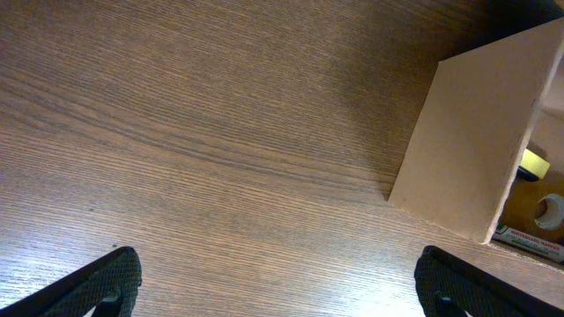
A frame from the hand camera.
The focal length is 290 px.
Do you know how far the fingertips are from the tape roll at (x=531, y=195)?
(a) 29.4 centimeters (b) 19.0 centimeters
a
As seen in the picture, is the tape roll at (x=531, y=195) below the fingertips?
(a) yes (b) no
b
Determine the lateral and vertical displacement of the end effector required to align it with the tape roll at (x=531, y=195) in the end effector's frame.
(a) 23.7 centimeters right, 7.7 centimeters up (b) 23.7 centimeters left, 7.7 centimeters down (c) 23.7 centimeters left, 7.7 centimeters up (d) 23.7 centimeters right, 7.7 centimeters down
d
